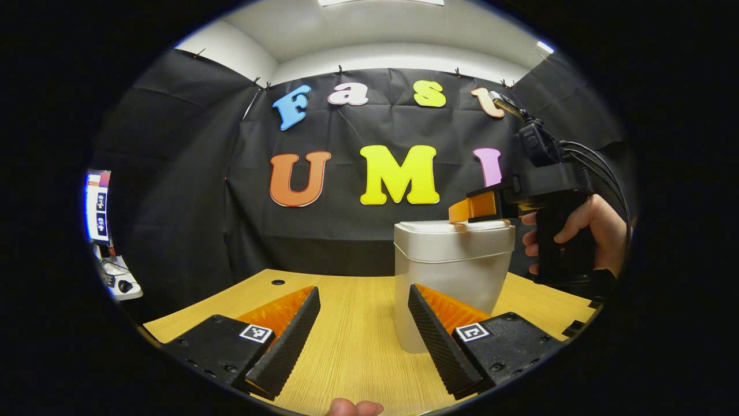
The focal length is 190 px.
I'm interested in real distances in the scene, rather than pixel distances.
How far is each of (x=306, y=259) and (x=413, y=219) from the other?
49.0cm

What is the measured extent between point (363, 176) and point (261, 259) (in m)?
0.651

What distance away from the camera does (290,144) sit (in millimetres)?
796

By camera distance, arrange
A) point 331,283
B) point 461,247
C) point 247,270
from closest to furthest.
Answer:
point 461,247 < point 331,283 < point 247,270

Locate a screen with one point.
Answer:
[97, 205]

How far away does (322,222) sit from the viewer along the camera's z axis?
747 mm

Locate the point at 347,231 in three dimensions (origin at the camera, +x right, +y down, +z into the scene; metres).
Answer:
(-0.084, 0.086, 0.742)

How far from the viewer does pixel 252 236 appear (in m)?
0.744

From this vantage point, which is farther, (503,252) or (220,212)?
(220,212)

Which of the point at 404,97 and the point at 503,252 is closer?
the point at 503,252

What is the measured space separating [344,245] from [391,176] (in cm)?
38.1

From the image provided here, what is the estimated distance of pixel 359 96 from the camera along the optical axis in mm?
791

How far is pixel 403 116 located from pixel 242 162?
32.78 inches

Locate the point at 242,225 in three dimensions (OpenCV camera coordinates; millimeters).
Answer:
(-598, 67, 730)

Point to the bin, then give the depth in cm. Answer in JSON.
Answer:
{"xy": [451, 278], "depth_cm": 21.8}

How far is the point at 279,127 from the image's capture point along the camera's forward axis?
2.638 feet

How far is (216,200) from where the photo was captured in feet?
2.126

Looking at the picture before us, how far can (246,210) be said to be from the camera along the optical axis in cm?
71.9

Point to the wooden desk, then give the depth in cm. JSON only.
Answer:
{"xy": [351, 323], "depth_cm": 37.6}

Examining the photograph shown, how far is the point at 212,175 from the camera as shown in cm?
61.5
